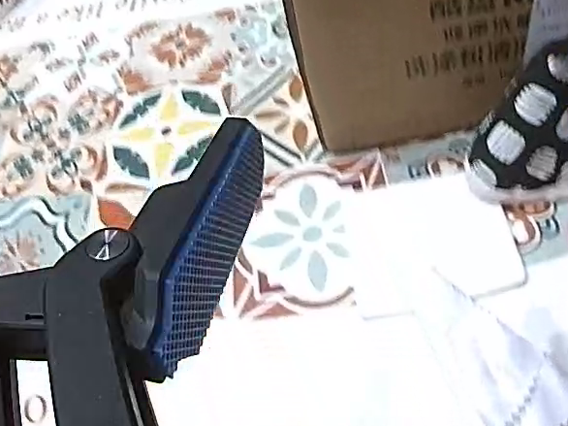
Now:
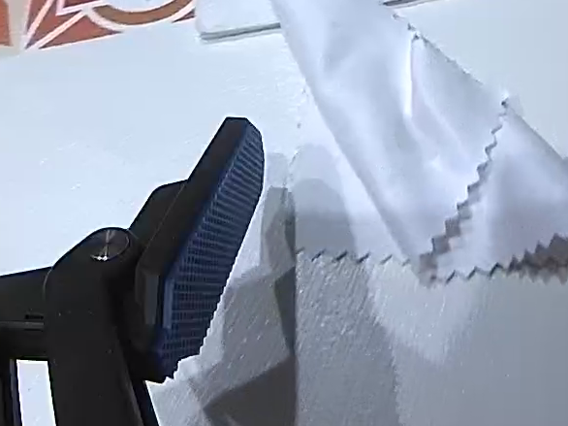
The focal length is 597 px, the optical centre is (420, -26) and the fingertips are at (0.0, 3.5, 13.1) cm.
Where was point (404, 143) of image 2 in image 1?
[489, 378]
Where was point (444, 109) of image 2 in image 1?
[511, 360]
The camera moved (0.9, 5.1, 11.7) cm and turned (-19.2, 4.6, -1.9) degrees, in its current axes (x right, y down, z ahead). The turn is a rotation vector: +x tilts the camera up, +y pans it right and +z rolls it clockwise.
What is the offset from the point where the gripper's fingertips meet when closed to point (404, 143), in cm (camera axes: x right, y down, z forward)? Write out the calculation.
Match in image 1: (489, 378)
Lens distortion: too large to triangulate
Estimated depth ≈ 13.0 cm
Right of the camera = (x - centre x) * depth / focal length = (404 - 420) * 13.0 / 597 = -0.3 cm
Down from the camera = (y - centre y) * depth / focal length = (143 - (-26)) * 13.0 / 597 = 3.7 cm
From the fingertips = (right, down, depth) - fingertips = (-0.3, 3.7, 13.0) - (0.0, 3.5, 13.1) = (-0.3, 0.2, -0.1) cm
Between the fingers? yes
